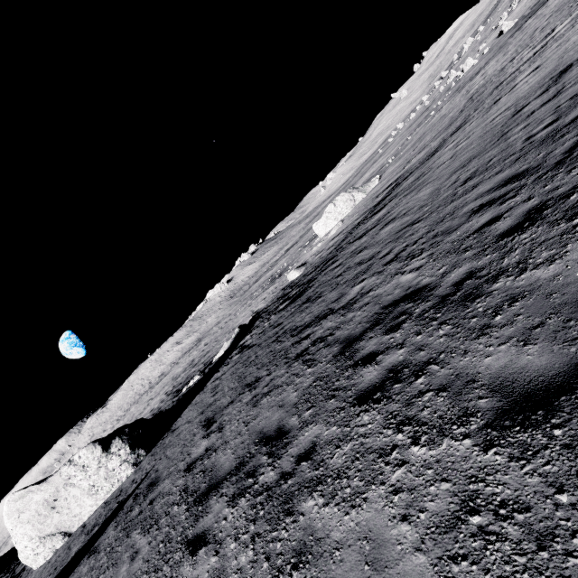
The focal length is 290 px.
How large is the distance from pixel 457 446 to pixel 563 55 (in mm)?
18999

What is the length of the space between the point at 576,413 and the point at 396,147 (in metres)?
51.2

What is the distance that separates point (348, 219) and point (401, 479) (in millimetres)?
27779

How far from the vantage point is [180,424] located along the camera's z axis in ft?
42.4

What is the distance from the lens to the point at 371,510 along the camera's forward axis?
296 centimetres

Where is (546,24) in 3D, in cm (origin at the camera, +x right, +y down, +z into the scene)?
(1864, -1910, 2089)

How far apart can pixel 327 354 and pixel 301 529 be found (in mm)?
3978

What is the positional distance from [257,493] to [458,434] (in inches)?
128

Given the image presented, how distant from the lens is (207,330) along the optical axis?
210ft

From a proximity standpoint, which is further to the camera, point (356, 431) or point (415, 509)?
point (356, 431)

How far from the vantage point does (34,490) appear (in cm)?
1095

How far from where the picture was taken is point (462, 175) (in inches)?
432

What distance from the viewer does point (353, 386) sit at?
5059 mm

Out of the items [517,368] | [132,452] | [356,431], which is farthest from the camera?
[132,452]

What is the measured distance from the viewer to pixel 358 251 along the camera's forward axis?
1438 centimetres

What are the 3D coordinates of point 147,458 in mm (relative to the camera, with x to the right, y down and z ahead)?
(-5999, 7187, 12266)

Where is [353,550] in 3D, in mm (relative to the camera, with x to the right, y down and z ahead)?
(618, 2502, 2766)

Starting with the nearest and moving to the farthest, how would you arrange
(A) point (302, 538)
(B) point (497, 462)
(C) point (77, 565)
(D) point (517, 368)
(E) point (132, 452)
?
(B) point (497, 462) → (D) point (517, 368) → (A) point (302, 538) → (C) point (77, 565) → (E) point (132, 452)

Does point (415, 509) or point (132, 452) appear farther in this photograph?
point (132, 452)

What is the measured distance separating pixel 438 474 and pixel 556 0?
42.3 meters

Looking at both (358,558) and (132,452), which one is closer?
(358,558)

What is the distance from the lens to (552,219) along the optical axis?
475cm

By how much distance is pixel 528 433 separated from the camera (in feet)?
8.12
